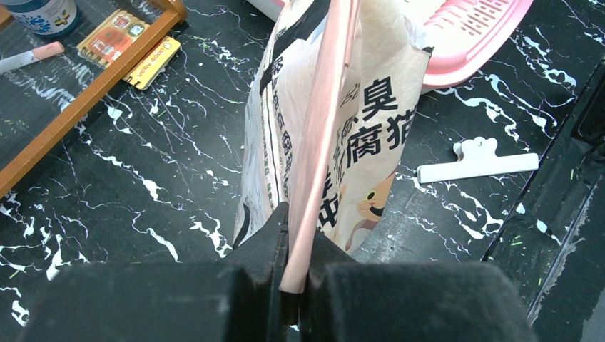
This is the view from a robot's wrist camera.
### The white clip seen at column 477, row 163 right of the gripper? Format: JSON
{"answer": true}

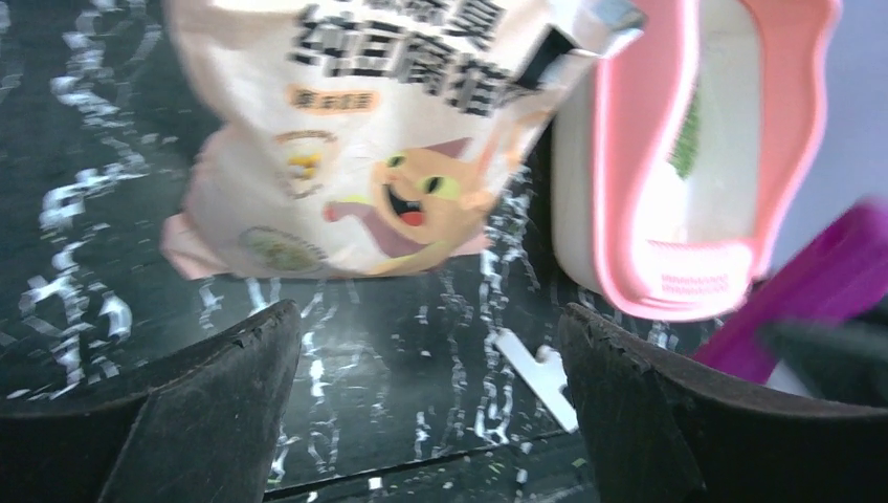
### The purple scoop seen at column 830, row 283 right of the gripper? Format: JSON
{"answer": true}

